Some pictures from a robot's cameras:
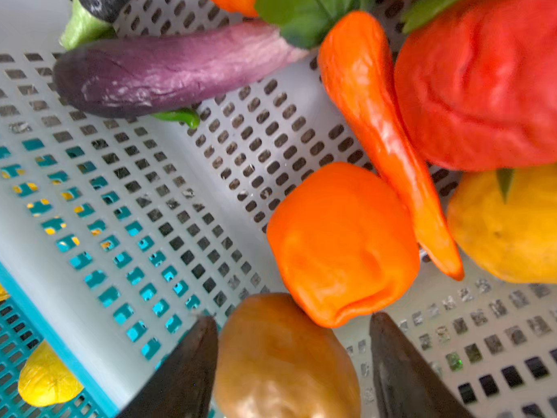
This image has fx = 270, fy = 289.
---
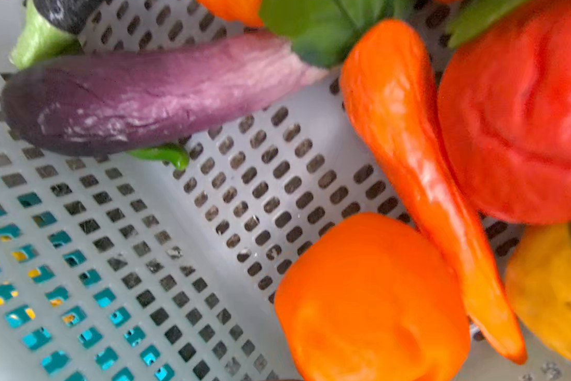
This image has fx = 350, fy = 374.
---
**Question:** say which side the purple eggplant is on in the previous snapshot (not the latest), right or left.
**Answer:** Left.

